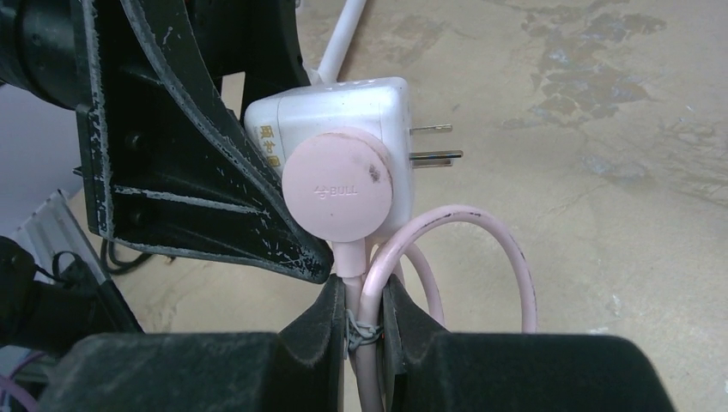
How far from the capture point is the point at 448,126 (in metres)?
0.358

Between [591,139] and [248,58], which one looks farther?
[591,139]

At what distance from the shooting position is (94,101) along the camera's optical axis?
10.7 cm

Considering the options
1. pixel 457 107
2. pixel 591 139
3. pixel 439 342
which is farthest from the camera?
pixel 457 107

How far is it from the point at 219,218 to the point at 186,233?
0.015m

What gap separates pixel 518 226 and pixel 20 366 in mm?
542

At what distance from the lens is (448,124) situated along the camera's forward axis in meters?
0.361

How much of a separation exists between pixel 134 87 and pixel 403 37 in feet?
1.340

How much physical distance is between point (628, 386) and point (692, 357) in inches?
10.05

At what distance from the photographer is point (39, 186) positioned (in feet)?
1.886

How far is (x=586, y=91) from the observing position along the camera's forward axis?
32.7cm

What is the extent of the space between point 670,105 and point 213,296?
0.438 meters

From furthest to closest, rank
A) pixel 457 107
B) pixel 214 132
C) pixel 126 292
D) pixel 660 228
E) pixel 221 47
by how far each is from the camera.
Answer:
pixel 126 292 > pixel 457 107 > pixel 660 228 > pixel 221 47 > pixel 214 132

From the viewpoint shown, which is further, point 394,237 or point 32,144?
point 32,144

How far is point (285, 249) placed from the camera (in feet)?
0.449

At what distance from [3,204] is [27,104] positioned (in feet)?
0.526

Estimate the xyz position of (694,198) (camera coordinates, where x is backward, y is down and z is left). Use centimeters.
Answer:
(-25.4, -0.9, -22.3)

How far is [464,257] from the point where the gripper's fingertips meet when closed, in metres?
0.165

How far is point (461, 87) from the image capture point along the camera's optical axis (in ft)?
1.263

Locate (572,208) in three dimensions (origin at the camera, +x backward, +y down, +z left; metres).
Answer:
(-0.282, -0.002, -0.153)

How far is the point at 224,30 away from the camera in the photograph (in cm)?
16.0

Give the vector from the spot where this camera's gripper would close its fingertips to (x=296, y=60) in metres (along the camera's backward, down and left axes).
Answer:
(-0.033, -0.100, 0.034)

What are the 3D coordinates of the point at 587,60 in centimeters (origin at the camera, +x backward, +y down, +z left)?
(-34.3, -14.0, -20.1)

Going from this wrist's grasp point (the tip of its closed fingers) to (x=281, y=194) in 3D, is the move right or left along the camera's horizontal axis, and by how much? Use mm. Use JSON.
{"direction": "left", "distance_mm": 29}

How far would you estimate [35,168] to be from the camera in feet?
1.843

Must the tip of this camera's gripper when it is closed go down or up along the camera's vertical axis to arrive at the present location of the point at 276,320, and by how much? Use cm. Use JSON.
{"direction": "down", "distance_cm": 7.1}

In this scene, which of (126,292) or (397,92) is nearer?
(397,92)
